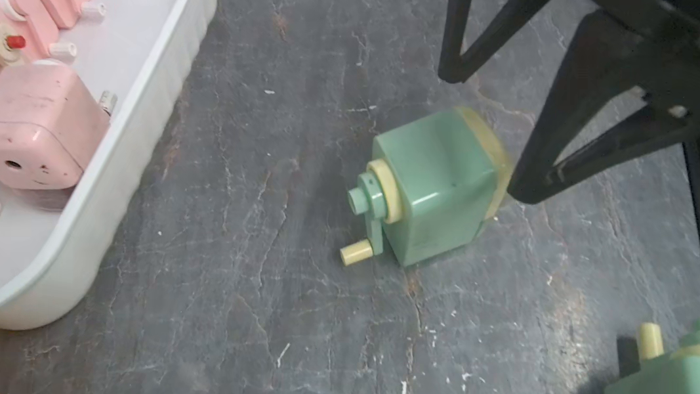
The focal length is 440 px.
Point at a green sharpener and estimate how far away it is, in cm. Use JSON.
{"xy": [428, 190], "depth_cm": 23.0}
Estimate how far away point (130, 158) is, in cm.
30.3
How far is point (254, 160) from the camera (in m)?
0.343
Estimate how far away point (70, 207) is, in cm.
24.6
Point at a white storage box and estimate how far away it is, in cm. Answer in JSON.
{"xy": [16, 283], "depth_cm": 22.4}
